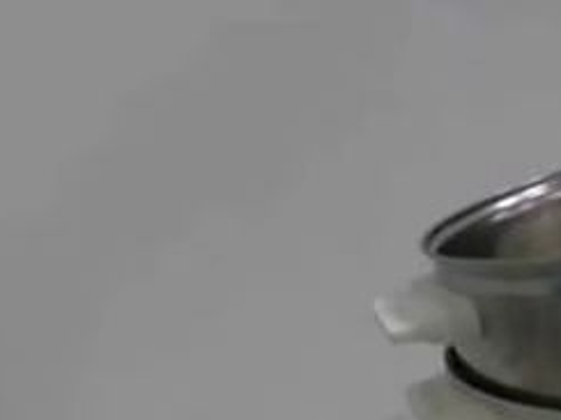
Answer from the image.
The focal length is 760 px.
Please tell me whether the spot at [557, 239] or the spot at [136, 207] is farther from the camera.
The spot at [136, 207].
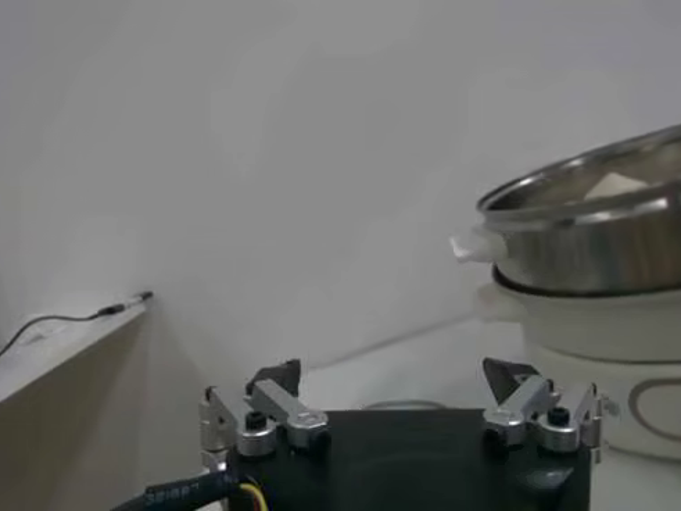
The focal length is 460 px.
Please tell me whether the spot at [18, 49] or the spot at [601, 178] is farther from the camera.
The spot at [18, 49].
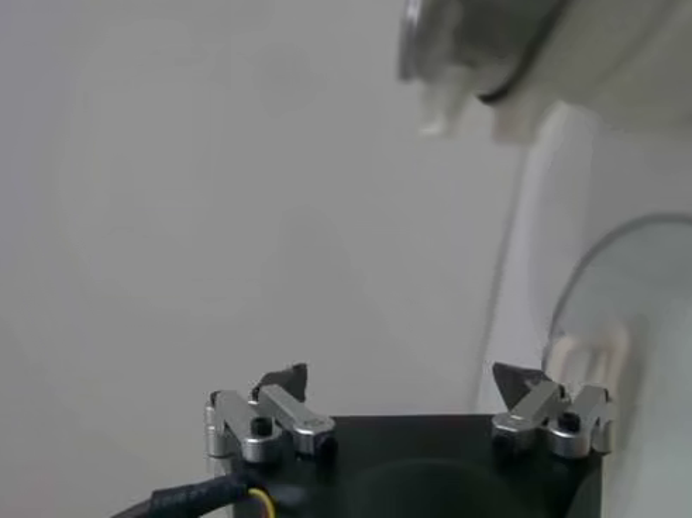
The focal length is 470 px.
Please tell me whether the spot at [41, 64] or the spot at [681, 413] is farther from the camera.
The spot at [41, 64].
